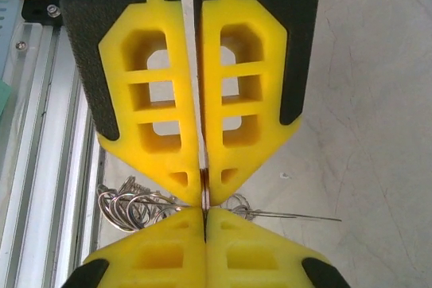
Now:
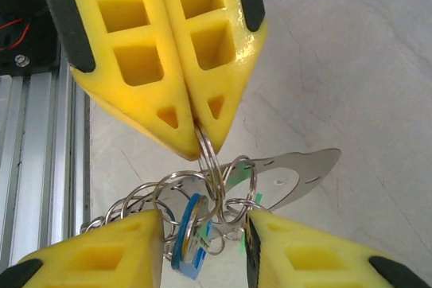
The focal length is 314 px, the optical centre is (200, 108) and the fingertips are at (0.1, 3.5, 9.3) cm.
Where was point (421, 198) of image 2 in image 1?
[418, 215]
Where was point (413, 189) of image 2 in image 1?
[413, 205]
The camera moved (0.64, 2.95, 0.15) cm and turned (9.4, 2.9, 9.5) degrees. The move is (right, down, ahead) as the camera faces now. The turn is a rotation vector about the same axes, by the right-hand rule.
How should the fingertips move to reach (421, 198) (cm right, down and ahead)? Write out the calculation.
Same point in image 1: (418, 215)
Lens distortion: small
With the camera's turn undone = (418, 215) rotated by (-9.4, -2.9, -9.5) degrees = (427, 233)
Shift in y = 233 - 198 = 35 px
Pixels from centre = 233 - 108 = 125 px
Depth = (focal length * move down - pixels from centre * move ahead) / shift = (314 * 2.95 - 125 * 0.15) / 35 = (926.3 - 18.75) / 35 = 907.55 / 35 = 25.9 cm
Right of the camera ~ 18.5 cm
Down from the camera ~ 7.5 cm
From the fingertips = (right, down, depth) - fingertips = (18.5, 7.5, 25.9) - (0.1, 3.5, 9.3) = (18.4, 4.0, 16.6) cm
Between the fingers? no
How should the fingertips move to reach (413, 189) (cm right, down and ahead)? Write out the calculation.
Same point in image 1: (413, 205)
Lens distortion: small
With the camera's turn undone = (413, 205) rotated by (-9.4, -2.9, -9.5) degrees = (419, 223)
Shift in y = 223 - 189 = 34 px
Pixels from centre = 223 - 108 = 115 px
Depth = (focal length * move down - pixels from centre * move ahead) / shift = (314 * 2.95 - 115 * 0.15) / 34 = (926.3 - 17.25) / 34 = 909.05 / 34 = 26.7 cm
Right of the camera ~ 18.4 cm
Down from the camera ~ 7.0 cm
From the fingertips = (right, down, depth) - fingertips = (18.4, 7.0, 26.7) - (0.1, 3.5, 9.3) = (18.3, 3.5, 17.4) cm
Between the fingers? no
